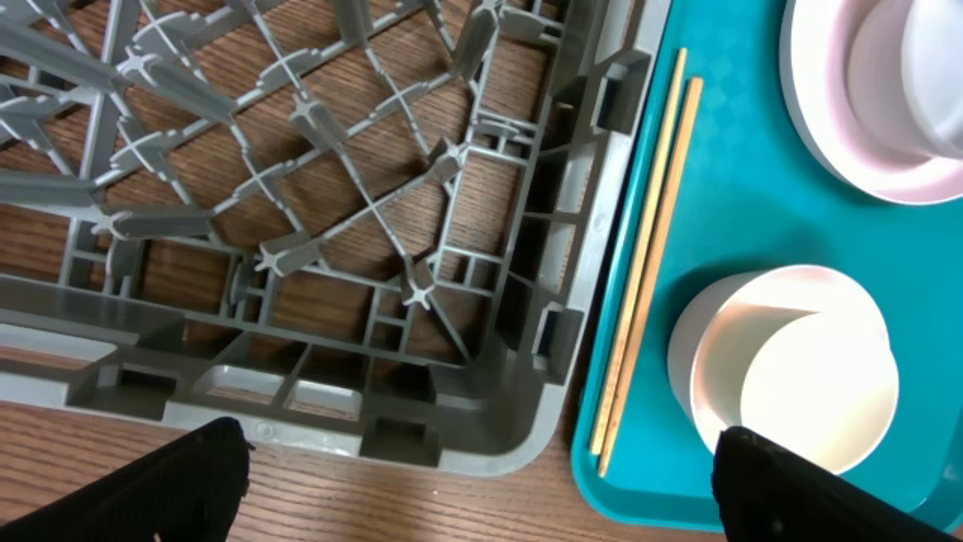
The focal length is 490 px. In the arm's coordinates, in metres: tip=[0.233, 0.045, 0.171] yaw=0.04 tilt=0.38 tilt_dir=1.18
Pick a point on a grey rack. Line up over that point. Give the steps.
Grey rack: at (470, 426)
Going straight down, the gripper lands at: (428, 303)
Error right in the image ≈ 0.013 m
Error up in the image ≈ -0.041 m
Image right, in the arm's axes = (cos(yaw), sin(yaw)) = (cos(0.04), sin(0.04)) = (0.999, 0.040)
Image up, in the arm's axes = (-sin(yaw), cos(yaw)) = (-0.040, 0.999)
Move = error right · image right + error up · image up = 0.013 · (0.999, 0.040) + (-0.041) · (-0.040, 0.999) = (0.015, -0.040) m
Target = tip + move = (0.233, 0.045) + (0.015, -0.040) = (0.248, 0.005) m
Length of the move = √(0.015² + (-0.040)²) = 0.043 m
Lined up to begin with (within 0.02 m)? 0.043 ≥ 0.02, so no
